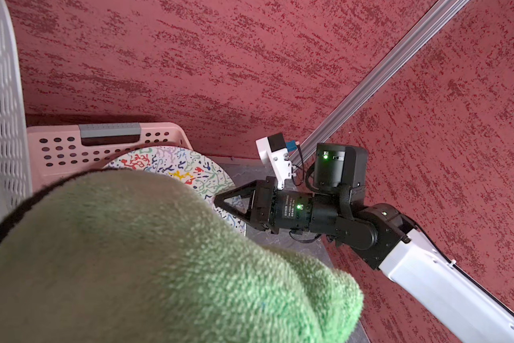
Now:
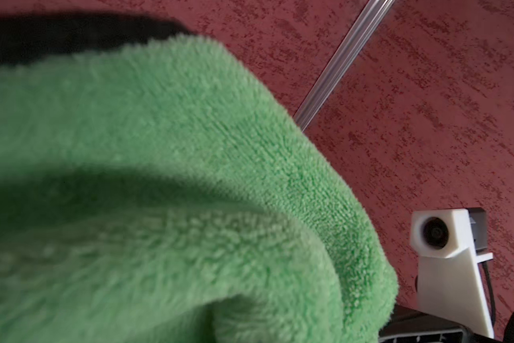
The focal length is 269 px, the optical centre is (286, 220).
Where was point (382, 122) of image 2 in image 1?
[496, 71]
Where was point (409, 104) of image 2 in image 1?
out of view
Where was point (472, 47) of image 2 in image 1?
out of view
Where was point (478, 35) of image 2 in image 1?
out of view
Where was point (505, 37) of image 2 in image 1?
out of view
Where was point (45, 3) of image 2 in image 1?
out of view
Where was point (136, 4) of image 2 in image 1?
out of view
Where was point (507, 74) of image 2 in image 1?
out of view
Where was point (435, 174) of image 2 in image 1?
out of view
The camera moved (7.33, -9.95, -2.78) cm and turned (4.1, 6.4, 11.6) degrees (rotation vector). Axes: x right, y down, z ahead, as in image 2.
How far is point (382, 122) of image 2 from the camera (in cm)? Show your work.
Match in image 1: (496, 71)
Lens distortion: small, but non-square pixels can throw off triangulation
Estimated depth ≈ 63.5 cm
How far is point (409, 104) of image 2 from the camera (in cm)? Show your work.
Match in image 1: out of view, so can't triangulate
Estimated depth ≈ 59.9 cm
